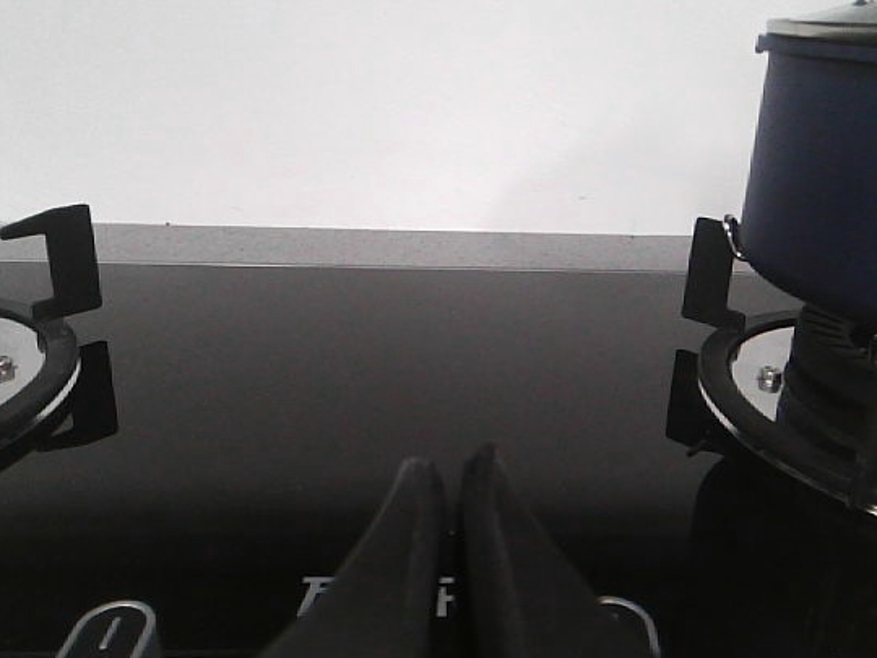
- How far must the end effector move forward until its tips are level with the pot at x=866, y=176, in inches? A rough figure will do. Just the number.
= 6
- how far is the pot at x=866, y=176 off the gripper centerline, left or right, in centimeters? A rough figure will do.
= right 13
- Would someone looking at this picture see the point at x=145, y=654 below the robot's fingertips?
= yes
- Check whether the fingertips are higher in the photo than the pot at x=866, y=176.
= no
